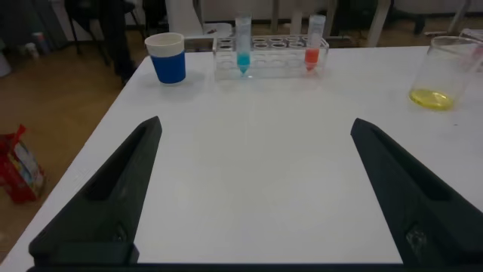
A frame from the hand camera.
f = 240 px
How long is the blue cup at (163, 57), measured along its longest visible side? ~0.104 metres
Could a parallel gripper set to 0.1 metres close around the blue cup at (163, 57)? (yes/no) yes
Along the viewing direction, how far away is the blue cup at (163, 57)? ~0.480 metres
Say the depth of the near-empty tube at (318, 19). ~0.473 metres
